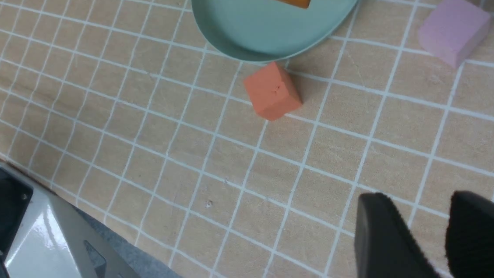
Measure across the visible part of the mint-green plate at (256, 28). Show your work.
Real size ≈ 15.7 cm
Edges: (199, 29), (356, 1)
Size in pixels = √((356 - 199)² + (29 - 1)²) = 159 px
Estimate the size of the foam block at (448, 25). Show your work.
Real size ≈ 4.2 cm
Edges: (430, 13), (477, 45)
Size in pixels = √((477 - 430)² + (45 - 13)²) = 57 px
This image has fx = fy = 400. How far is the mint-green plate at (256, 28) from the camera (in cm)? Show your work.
Distance from the camera = focal length · real size / size in pixels = 400 · 15.7 / 159 = 39.5 cm
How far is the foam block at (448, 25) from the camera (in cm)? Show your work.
Distance from the camera = focal length · real size / size in pixels = 400 · 4.2 / 57 = 29.5 cm
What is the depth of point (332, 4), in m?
0.365
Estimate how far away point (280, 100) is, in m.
0.336
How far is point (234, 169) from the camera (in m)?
0.379
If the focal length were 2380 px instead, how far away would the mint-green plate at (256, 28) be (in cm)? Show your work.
Distance from the camera = focal length · real size / size in pixels = 2380 · 15.7 / 159 = 235.0 cm
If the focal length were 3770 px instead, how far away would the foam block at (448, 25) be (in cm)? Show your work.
Distance from the camera = focal length · real size / size in pixels = 3770 · 4.2 / 57 = 277.8 cm
